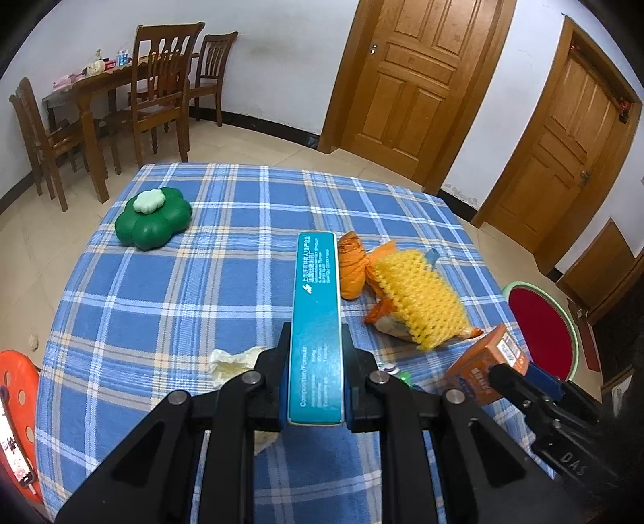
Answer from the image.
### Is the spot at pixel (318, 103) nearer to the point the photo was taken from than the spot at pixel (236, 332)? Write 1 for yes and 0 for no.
0

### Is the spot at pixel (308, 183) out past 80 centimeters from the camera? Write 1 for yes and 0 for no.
0

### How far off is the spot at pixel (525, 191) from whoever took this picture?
Around 141 centimeters

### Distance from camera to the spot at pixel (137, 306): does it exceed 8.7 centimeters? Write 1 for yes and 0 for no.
1

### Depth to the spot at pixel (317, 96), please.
Around 151 centimeters

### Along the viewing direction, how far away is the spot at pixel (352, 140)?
Around 184 centimeters

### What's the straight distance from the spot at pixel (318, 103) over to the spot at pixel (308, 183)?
Around 161 centimeters

